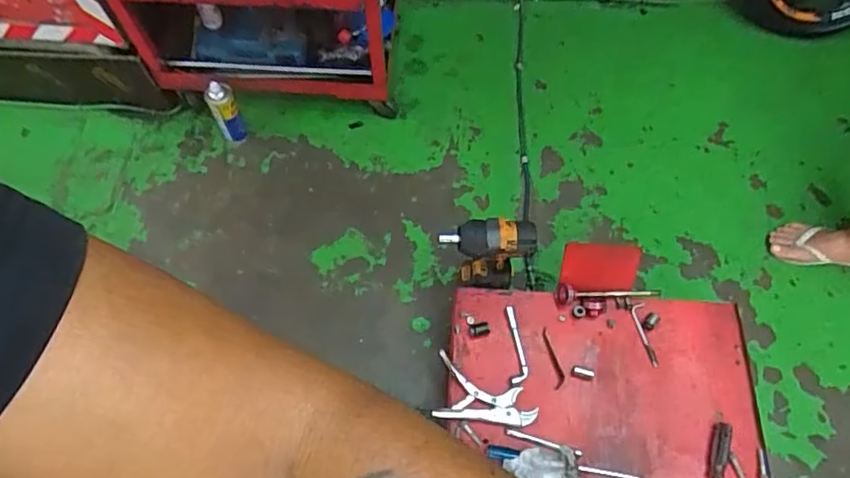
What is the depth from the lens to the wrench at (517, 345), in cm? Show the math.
Edges: (512, 306), (518, 385)
Physical size across the view ≈ 16.3 cm
Size in pixels = sqrt((518 - 512)^2 + (385 - 306)^2) = 79 px
Focal length ≈ 570 px
Distance from the camera = focal length * physical size / size in pixels = 570 * 16.3 / 79 = 117.6 cm
